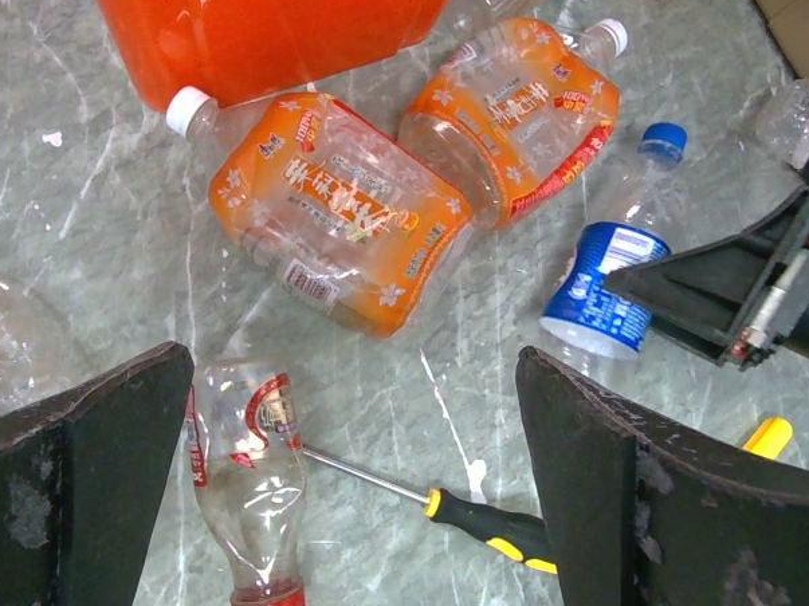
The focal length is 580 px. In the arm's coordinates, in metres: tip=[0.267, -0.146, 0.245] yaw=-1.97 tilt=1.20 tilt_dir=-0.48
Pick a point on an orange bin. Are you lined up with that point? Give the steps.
Orange bin: pixel (240, 30)
Where the gripper would land, going straight down: (295, 414)
Gap right in the picture ≈ -0.048 m
Gap up in the picture ≈ 0.214 m
Picture right, in the arm's axes = (cos(yaw), sin(yaw)) = (cos(-1.97), sin(-1.97)) = (-0.389, -0.921)
Picture up, in the arm's axes = (-sin(yaw), cos(yaw)) = (0.921, -0.389)
Move = gap right × picture right + gap up × picture up = -0.048 × (-0.389, -0.921) + 0.214 × (0.921, -0.389) = (0.216, -0.039) m
Target = tip + move = (0.267, -0.146) + (0.216, -0.039) = (0.483, -0.185) m
Distance to move = √(0.216² + (-0.039)²) = 0.219 m
Lined up (within 0.02 m)? 0.219 ≥ 0.02, so no
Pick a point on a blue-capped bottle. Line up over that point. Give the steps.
Blue-capped bottle: pixel (639, 207)
Where the gripper would land, going straight down: (295, 414)
Gap right in the picture ≈ 0.261 m
Gap up in the picture ≈ 0.170 m
Picture right, in the arm's axes = (cos(yaw), sin(yaw)) = (cos(-1.97), sin(-1.97)) = (-0.389, -0.921)
Picture up, in the arm's axes = (-sin(yaw), cos(yaw)) = (0.921, -0.389)
Move = gap right × picture right + gap up × picture up = 0.261 × (-0.389, -0.921) + 0.170 × (0.921, -0.389) = (0.055, -0.307) m
Target = tip + move = (0.267, -0.146) + (0.055, -0.307) = (0.322, -0.453) m
Distance to move = √(0.055² + (-0.307)²) = 0.312 m
Lined up before the move (within 0.02 m)? 0.312 ≥ 0.02, so no
